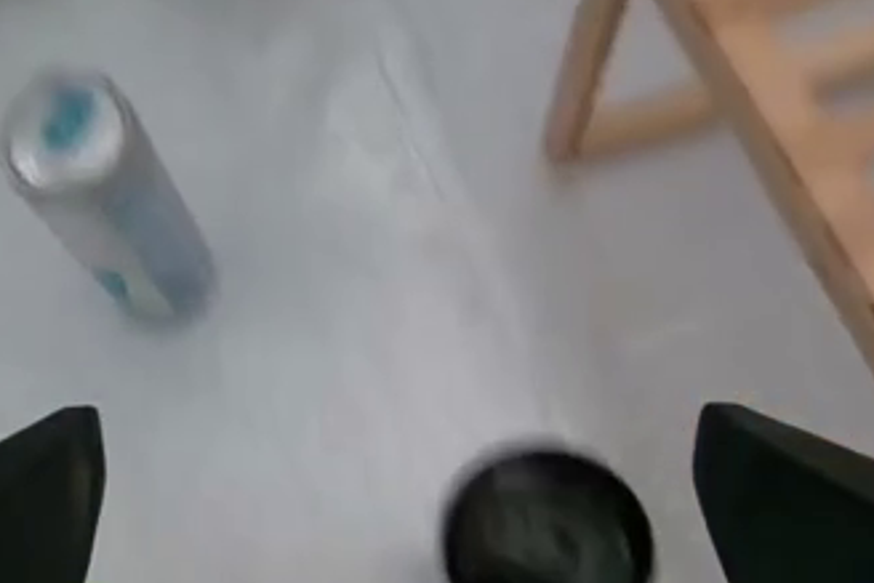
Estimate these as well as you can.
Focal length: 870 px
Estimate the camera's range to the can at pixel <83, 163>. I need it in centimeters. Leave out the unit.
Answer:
30.4
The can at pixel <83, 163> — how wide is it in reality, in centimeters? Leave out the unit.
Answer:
4.8
